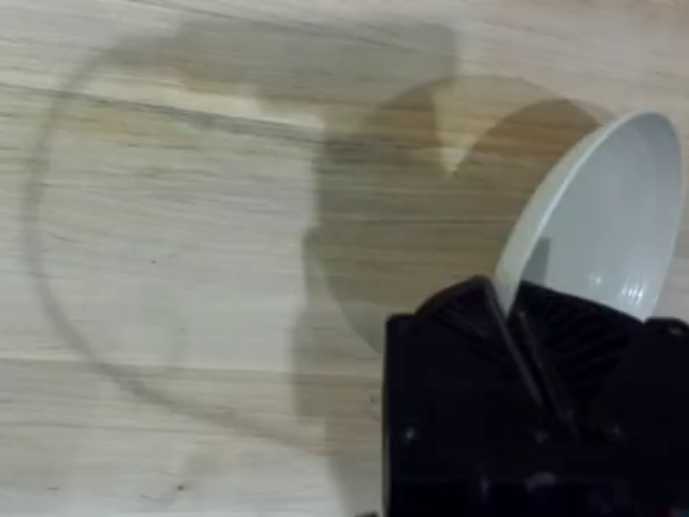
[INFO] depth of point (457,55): 11 in
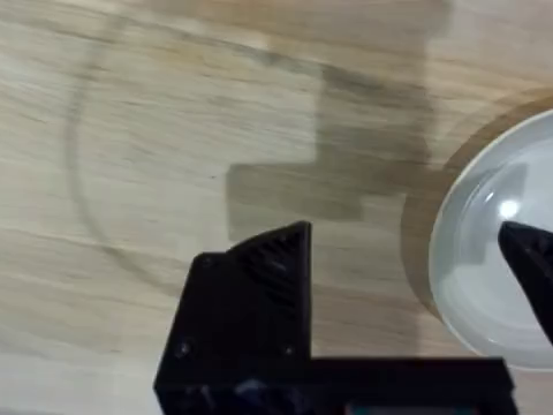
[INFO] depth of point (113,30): 10 in
